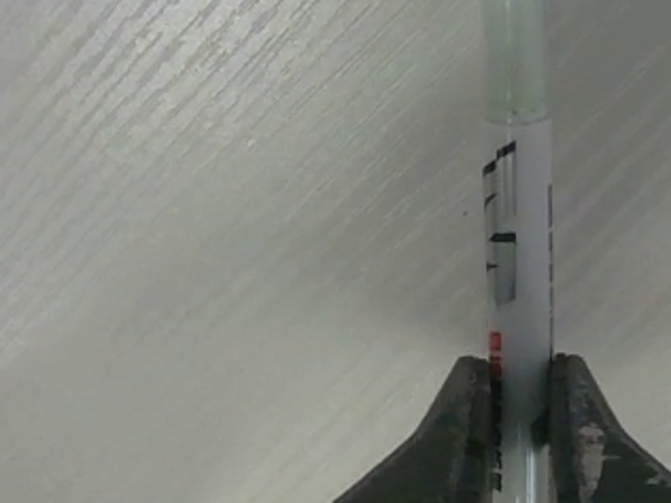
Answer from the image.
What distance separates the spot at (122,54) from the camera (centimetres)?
The camera is 14.7 centimetres from the spot at (122,54).

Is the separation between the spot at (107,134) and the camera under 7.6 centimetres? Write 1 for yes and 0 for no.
0

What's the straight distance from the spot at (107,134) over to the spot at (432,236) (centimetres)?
Roughly 5.2 centimetres.

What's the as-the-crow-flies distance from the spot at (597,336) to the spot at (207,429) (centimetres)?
The distance is about 7.1 centimetres.

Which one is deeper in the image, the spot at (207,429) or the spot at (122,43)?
The spot at (207,429) is the more distant one.

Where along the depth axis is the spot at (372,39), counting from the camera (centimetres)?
I'd estimate 14.0 centimetres.

